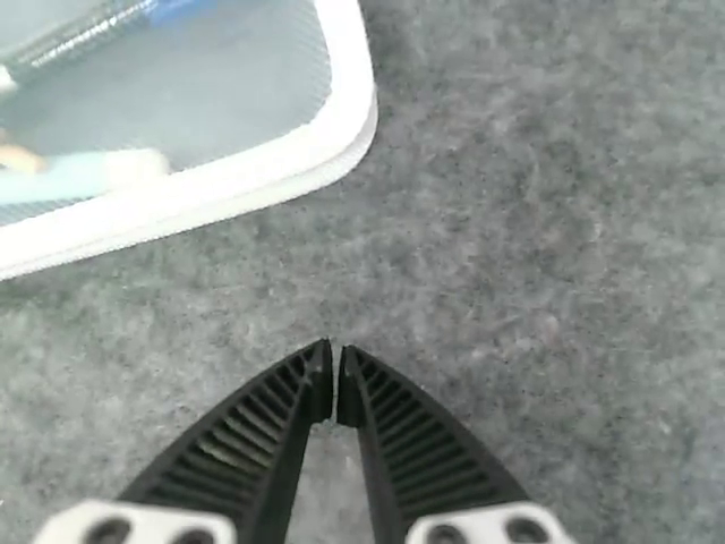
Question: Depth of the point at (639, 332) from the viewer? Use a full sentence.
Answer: From the lens, the point at (639, 332) is about 5.2 in away.

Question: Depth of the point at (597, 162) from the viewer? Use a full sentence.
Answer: From the lens, the point at (597, 162) is about 5.4 in away.

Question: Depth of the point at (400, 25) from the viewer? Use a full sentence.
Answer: From the lens, the point at (400, 25) is about 5.8 in away.

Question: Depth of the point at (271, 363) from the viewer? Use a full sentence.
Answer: From the lens, the point at (271, 363) is about 5.5 in away.

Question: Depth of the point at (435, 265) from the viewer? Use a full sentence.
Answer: From the lens, the point at (435, 265) is about 5.5 in away.

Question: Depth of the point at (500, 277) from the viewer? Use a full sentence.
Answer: From the lens, the point at (500, 277) is about 5.4 in away.

